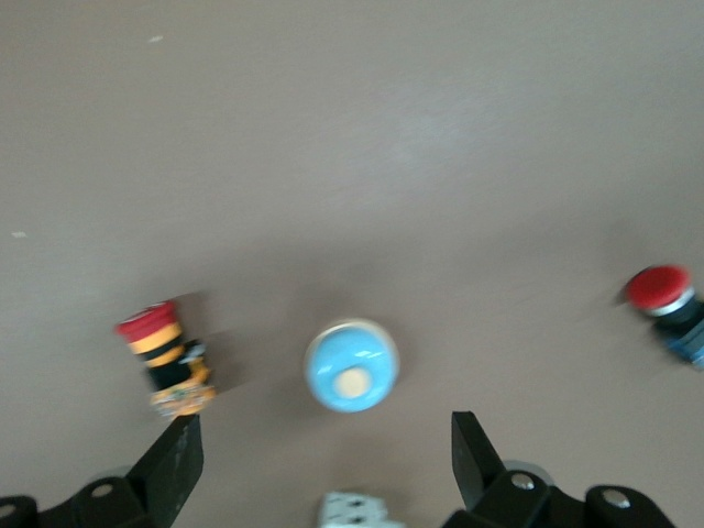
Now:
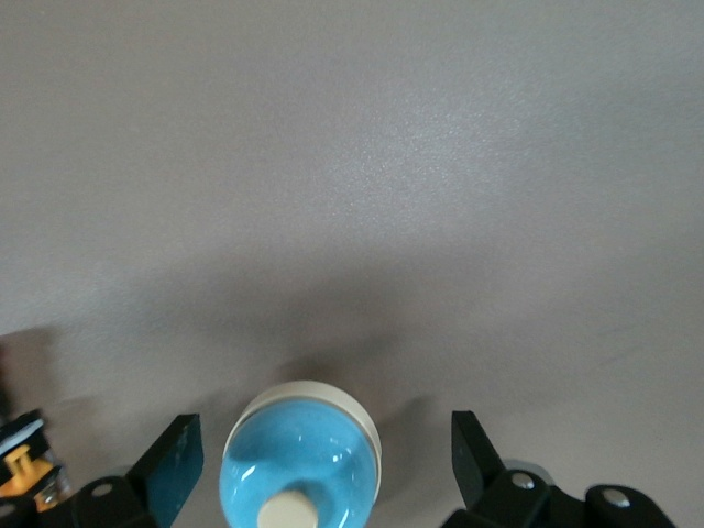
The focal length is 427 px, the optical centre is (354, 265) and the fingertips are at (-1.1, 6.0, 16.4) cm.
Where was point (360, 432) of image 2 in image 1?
[383, 343]
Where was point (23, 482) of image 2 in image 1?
[199, 376]
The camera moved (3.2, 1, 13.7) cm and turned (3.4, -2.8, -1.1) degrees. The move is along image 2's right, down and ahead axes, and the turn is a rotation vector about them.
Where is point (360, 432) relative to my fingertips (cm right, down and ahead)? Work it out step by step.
Same point in image 1: (383, 343)
Lens distortion: small
With the camera's turn undone = (383, 343) rotated by (-3.4, 2.8, 1.1) degrees = (403, 371)
Disparity in y = 371 - 432 = -61 px
Pixels from centre = 371 - 265 = 106 px
Depth = (focal length · move down - pixels from centre · move ahead) / disparity = (427 · 1 - 106 · 13.7) / (-61) = (427 - 1452.2) / (-61) = -1025.2 / (-61) = 16.8 cm
Right of the camera = (x - centre x) · depth / focal length = (360 - 354) · 16.8 / 427 = 0.2 cm
Down from the camera = (y - centre y) · depth / focal length = (432 - 265) · 16.8 / 427 = 6.6 cm
From the fingertips = (right, down, depth) - fingertips = (0.2, 6.6, 16.8) - (-1.1, 6.0, 16.4) = (1.3, 0.6, 0.4) cm
Between the fingers? yes
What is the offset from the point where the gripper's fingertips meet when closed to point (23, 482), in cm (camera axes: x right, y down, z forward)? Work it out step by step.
Same point in image 1: (199, 376)
Lens distortion: small
With the camera's turn undone = (199, 376) rotated by (-3.4, 2.8, 1.1) degrees = (217, 399)
Disparity in x = 217 - 23 = 194 px
Pixels from centre = 217 - 354 = -137 px
Depth = (focal length · move right - pixels from centre · move ahead) / disparity = (427 · 3.2 - (-137) · 13.7) / 194 = (1366.4 - (-1876.9)) / 194 = 3243.3 / 194 = 16.7 cm
Right of the camera = (x - centre x) · depth / focal length = (23 - 354) · 16.7 / 427 = -12.9 cm
Down from the camera = (y - centre y) · depth / focal length = (482 - 265) · 16.7 / 427 = 8.5 cm
From the fingertips = (right, down, depth) - fingertips = (-12.9, 8.5, 16.7) - (-1.1, 6.0, 16.4) = (-11.8, 2.5, 0.3) cm
Between the fingers? no
